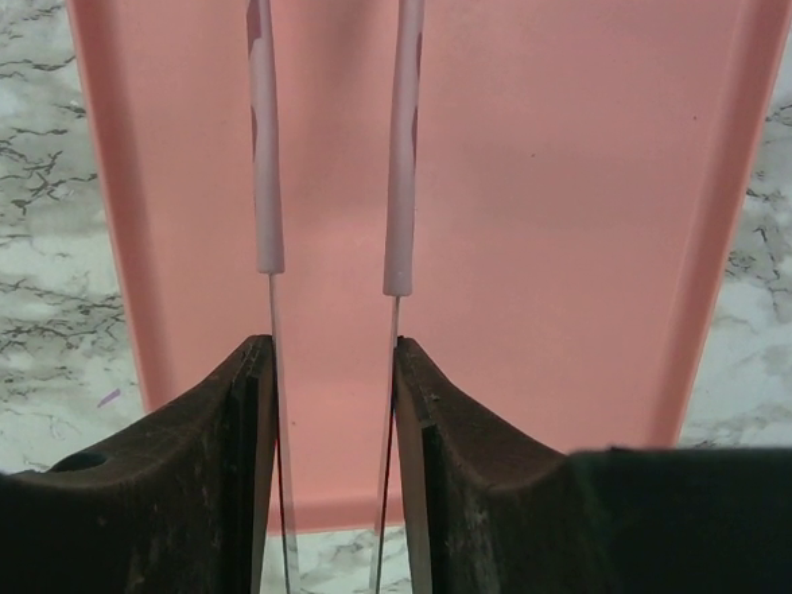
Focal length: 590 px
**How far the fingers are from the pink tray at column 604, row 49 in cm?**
13.5

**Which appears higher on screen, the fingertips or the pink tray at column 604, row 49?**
the pink tray at column 604, row 49

